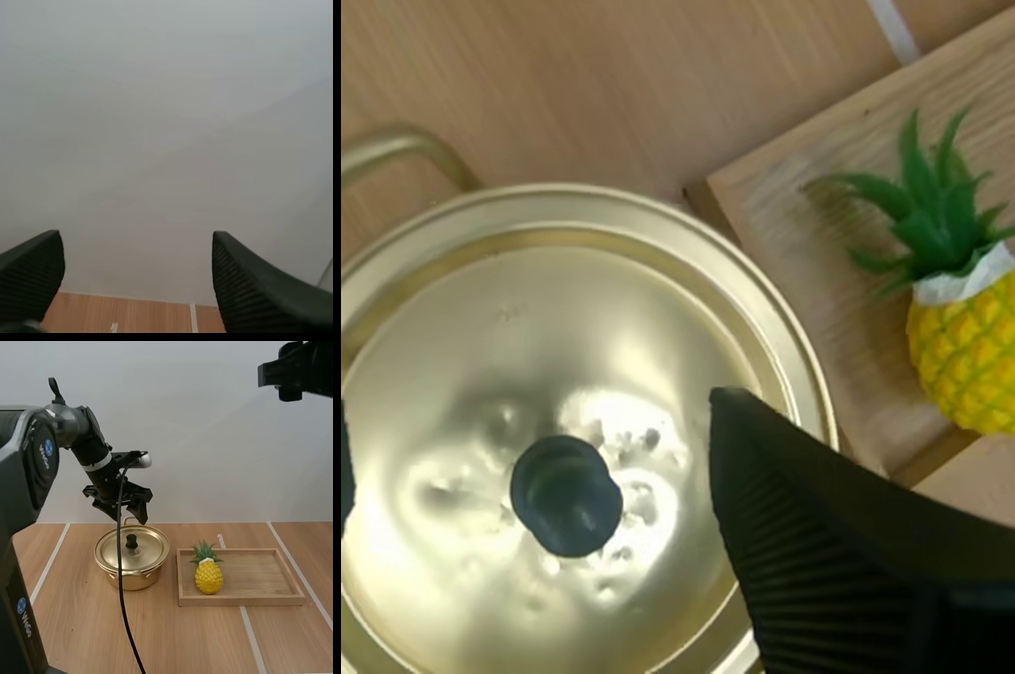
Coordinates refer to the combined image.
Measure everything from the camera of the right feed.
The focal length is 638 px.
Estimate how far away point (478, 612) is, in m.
0.174
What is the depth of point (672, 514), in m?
0.185
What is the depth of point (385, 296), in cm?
17.0
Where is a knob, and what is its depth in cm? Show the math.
Location: (568, 497)
Endpoints: (527, 448), (607, 542)
Size in the image = √((607 − 527)² + (542 − 448)²) = 123 px
Physical size ≈ 3.1 cm
Distance = focal length × physical size / size in the image = 638 × 3.1 / 123 = 16.1 cm
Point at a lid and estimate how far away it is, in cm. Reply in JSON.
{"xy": [546, 399], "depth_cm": 17.8}
